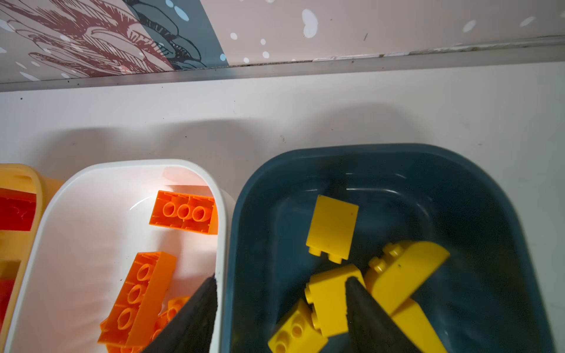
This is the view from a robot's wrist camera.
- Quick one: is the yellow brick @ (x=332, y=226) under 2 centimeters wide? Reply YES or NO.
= NO
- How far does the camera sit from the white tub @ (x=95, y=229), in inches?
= 7.5
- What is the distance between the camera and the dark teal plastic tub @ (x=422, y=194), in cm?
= 16.0
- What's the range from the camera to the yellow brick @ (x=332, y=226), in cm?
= 15.2
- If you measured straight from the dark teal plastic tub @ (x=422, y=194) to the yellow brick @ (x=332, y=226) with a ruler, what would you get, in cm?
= 7.9
